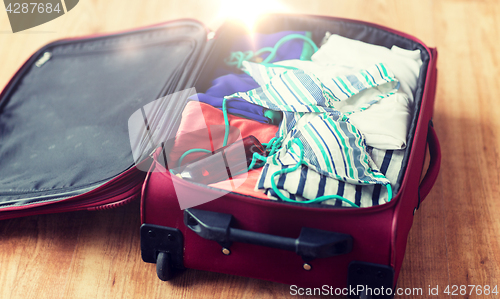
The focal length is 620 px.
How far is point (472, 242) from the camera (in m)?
1.008
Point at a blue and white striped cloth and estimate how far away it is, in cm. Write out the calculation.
Pixel: (320, 119)
Opposite edges: (244, 67), (388, 181)
Apparent size = √((388 - 244)² + (181 - 67)²) = 184 px
Physical size ≈ 28.9 cm
Depth = focal length × physical size / apparent size = 620 × 28.9 / 184 = 97.4 cm
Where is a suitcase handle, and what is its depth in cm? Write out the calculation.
Pixel: (298, 246)
Opposite edges: (184, 222), (350, 250)
Apparent size = √((350 - 184)² + (250 - 222)²) = 168 px
Physical size ≈ 22.9 cm
Depth = focal length × physical size / apparent size = 620 × 22.9 / 168 = 84.5 cm
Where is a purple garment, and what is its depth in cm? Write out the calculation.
Pixel: (245, 80)
Opposite edges: (218, 107), (288, 31)
Apparent size = √((288 - 218)² + (107 - 31)²) = 103 px
Physical size ≈ 18.0 cm
Depth = focal length × physical size / apparent size = 620 × 18.0 / 103 = 108.3 cm
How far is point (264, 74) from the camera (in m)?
1.076
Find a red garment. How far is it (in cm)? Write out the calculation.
Pixel: (212, 131)
Opposite edges: (176, 135), (276, 126)
Apparent size = √((276 - 176)² + (135 - 126)²) = 100 px
Physical size ≈ 15.8 cm
Depth = focal length × physical size / apparent size = 620 × 15.8 / 100 = 98.0 cm
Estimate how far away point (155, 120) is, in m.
0.989
